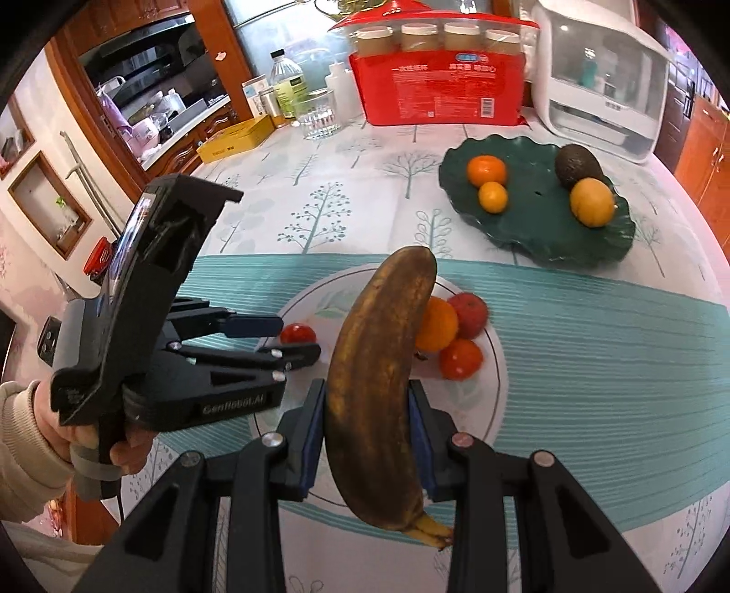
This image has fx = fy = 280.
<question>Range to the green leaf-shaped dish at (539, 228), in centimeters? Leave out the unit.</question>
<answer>23.0</answer>
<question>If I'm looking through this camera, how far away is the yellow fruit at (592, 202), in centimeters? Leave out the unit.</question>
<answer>19.6</answer>
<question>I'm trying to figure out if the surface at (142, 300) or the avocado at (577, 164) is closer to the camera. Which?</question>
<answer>surface at (142, 300)</answer>
